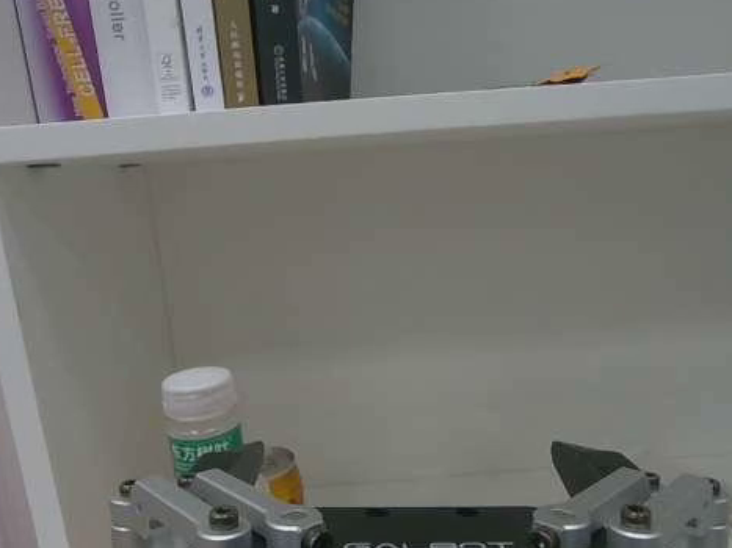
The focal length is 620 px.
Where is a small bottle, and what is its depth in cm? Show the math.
Position in the image: (198, 396)
Opposite edges: (167, 425), (237, 414)
Span in the image = √((237 − 167)² + (425 − 414)²) = 71 px
Physical span ≈ 3.7 cm
Depth = focal length × physical span ÷ span in the image = 620 × 3.7 ÷ 71 = 32.3 cm
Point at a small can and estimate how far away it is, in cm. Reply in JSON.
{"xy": [278, 475], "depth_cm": 45.9}
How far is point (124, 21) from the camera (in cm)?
35.1
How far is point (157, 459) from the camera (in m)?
0.521
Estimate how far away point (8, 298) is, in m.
0.329
